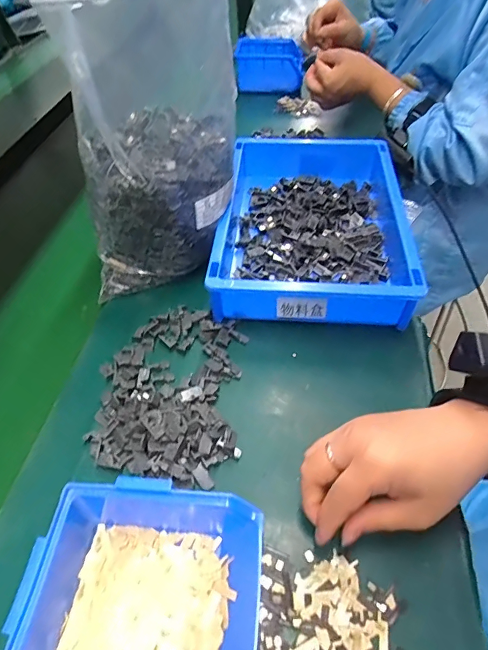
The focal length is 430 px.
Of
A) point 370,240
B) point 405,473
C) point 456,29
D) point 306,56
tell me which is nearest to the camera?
point 405,473

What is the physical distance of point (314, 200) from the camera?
55.6 cm

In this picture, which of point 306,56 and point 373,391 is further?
point 306,56

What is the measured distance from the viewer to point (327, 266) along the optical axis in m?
0.50

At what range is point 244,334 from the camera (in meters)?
0.46

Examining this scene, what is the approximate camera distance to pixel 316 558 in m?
0.31

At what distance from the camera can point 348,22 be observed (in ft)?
2.43

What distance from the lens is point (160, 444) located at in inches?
14.17

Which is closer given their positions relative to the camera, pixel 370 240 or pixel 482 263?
pixel 370 240

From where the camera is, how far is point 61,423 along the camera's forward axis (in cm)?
39.5

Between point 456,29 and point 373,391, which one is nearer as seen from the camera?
point 373,391

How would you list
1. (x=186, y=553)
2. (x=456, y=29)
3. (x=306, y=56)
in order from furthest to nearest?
(x=306, y=56) → (x=456, y=29) → (x=186, y=553)

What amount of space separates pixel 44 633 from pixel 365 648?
20.9cm

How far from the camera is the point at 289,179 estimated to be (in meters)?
0.62

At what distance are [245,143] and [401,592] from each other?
55.4 cm

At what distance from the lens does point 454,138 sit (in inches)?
22.72

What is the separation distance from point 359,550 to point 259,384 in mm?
165

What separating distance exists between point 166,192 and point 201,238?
0.08 metres

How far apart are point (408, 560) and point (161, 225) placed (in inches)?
14.18

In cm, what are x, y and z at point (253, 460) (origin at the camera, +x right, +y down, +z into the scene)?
(0.8, 11.6, 36.6)

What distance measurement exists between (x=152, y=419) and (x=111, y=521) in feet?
0.28

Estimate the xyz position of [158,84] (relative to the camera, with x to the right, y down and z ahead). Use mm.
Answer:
(-96, -269, 480)

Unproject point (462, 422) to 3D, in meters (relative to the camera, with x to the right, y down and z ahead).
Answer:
(0.148, 0.066, 0.290)
